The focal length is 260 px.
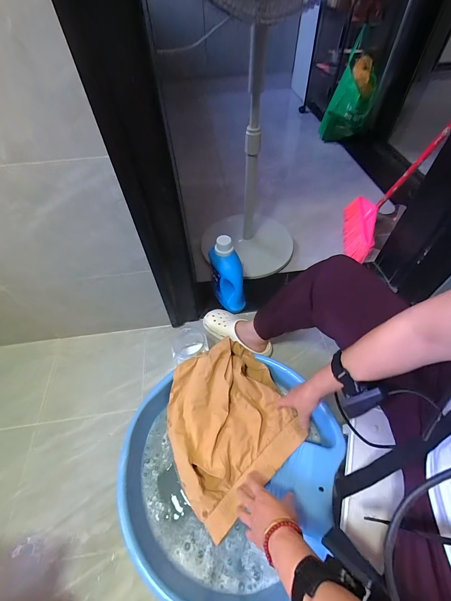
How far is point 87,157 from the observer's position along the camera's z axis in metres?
0.464

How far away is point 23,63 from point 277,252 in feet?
3.237

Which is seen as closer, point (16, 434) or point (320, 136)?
point (16, 434)

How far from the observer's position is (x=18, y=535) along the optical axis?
0.622 metres

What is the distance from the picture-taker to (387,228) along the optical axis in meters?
1.219

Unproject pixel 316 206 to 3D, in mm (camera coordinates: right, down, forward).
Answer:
(485, -504, 1409)

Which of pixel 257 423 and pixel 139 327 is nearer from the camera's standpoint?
pixel 257 423

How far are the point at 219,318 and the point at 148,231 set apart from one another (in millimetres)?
382

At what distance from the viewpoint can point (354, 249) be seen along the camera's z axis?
105.8 cm

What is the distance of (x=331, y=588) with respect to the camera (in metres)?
0.286

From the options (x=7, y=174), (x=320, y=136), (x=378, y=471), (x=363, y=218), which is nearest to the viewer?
(x=378, y=471)

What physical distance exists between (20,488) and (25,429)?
145 millimetres

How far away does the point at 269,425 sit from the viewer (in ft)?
1.966

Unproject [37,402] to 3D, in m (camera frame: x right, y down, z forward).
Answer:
(-0.576, 0.313, 0.806)

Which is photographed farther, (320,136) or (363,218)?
(320,136)

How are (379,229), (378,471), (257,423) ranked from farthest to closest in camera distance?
(379,229) > (257,423) > (378,471)

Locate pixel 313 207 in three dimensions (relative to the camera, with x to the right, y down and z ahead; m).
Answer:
(0.468, -0.491, 1.393)

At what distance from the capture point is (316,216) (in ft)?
4.438

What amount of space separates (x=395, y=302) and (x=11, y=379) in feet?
3.516

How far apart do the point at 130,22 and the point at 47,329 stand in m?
0.837

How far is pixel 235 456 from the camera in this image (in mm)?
570

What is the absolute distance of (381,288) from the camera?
0.482 meters

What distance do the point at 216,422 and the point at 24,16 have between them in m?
0.729
